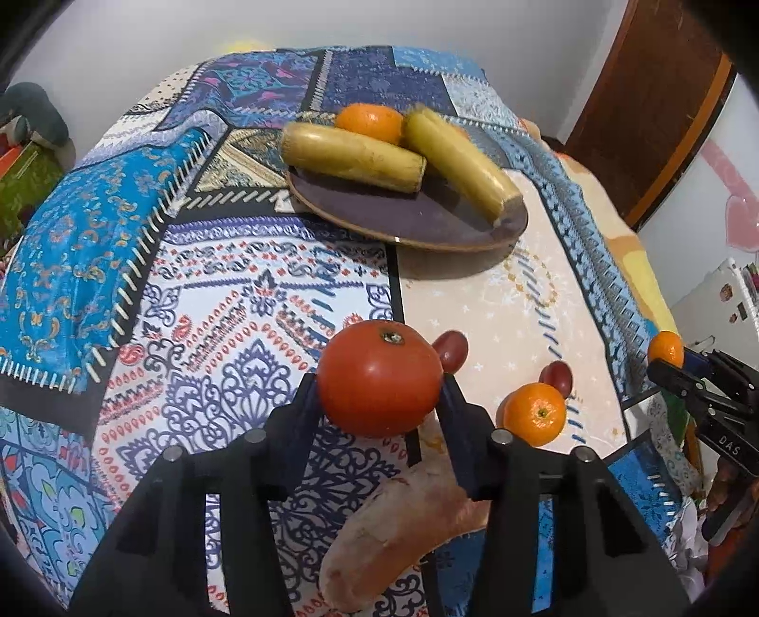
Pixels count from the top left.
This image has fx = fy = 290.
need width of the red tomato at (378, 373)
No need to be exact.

46 mm

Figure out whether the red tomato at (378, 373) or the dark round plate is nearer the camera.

The red tomato

